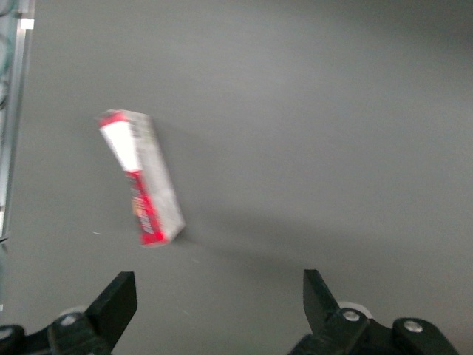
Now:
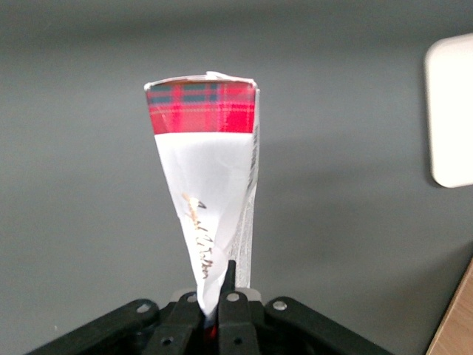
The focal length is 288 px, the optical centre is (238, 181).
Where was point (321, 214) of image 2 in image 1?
[420, 224]
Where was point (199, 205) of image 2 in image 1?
moved
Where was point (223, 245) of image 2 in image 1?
moved
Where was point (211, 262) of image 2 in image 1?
moved
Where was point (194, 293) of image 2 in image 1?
on the gripper
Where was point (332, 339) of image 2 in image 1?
on the gripper
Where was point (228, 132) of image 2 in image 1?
moved
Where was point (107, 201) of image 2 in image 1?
[204, 125]
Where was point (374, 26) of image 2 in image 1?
out of view
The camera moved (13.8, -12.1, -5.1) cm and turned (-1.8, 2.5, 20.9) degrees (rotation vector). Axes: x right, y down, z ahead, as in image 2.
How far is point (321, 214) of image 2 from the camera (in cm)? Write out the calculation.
In image 1: (420, 224)
Lens distortion: small
Without the rotation = (420, 224) rotated by (1.8, -2.5, -20.9) degrees = (405, 150)
Disparity in x = 405 − 321 = 84 px
Pixels from centre = 405 − 238 = 167 px
Depth = (focal length × move right − pixels from centre × move ahead) ÷ disparity = (288 × 13.8 − 167 × (-5.1)) ÷ 84 = (3974.4 − (-851.7)) ÷ 84 = 4826.1 ÷ 84 = 57.5 cm
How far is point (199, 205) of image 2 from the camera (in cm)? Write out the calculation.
In image 1: it moved, so can't triangulate
Depth by eye ≈ 11.0 cm
